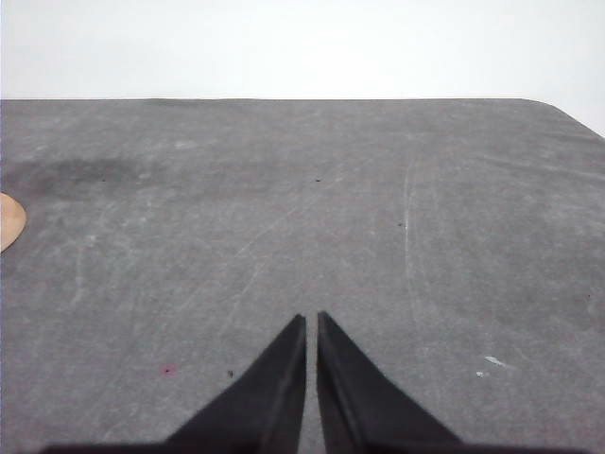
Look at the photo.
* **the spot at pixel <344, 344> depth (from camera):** 4.1 in
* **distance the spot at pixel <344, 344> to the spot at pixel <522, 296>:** 9.7 in
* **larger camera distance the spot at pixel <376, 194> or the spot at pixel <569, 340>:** the spot at pixel <376, 194>
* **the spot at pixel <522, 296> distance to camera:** 12.0 in
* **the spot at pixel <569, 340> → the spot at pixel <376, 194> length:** 8.3 in
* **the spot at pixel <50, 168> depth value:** 18.6 in
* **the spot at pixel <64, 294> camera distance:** 11.9 in
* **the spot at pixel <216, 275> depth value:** 12.6 in
